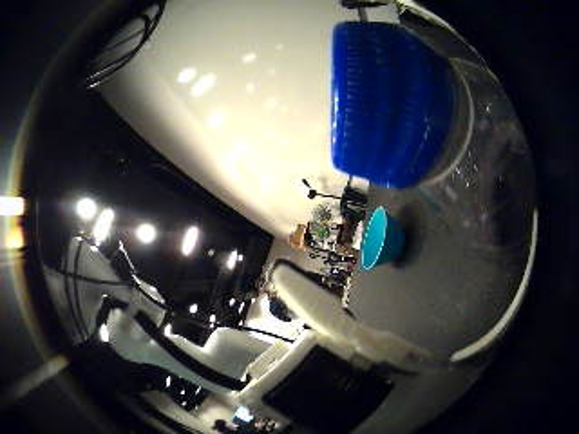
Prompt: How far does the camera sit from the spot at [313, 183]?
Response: 145 cm.

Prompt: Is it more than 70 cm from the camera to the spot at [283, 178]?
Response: Yes.

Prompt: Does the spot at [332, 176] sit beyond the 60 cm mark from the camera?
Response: Yes.

